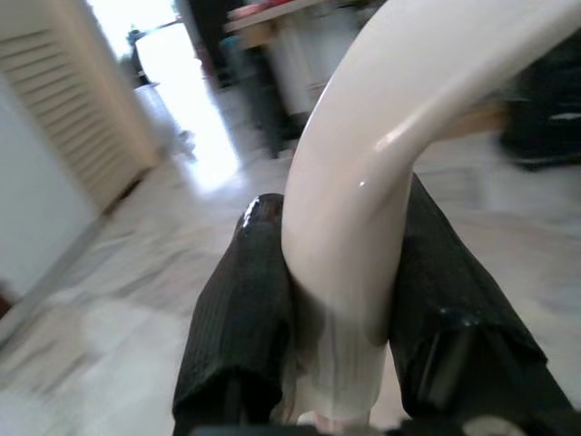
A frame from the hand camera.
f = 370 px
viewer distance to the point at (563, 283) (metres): 0.873
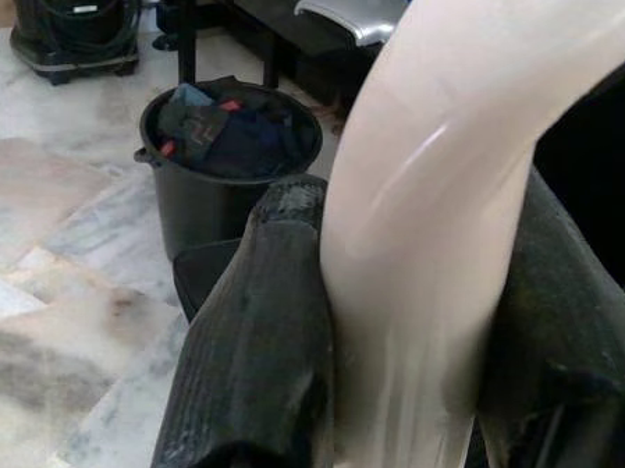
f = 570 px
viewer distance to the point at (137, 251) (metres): 1.024
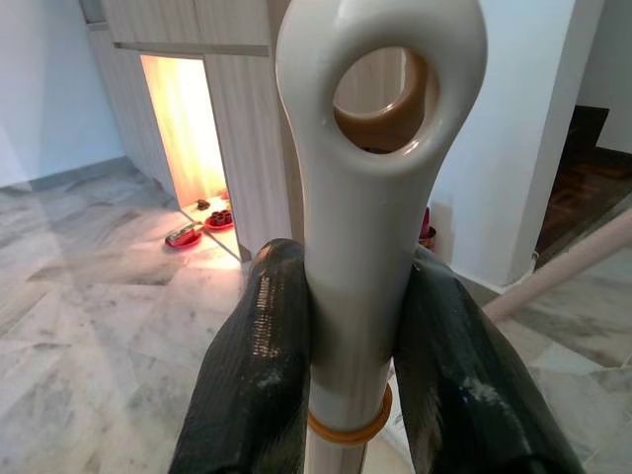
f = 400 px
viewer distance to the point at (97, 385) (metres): 1.063
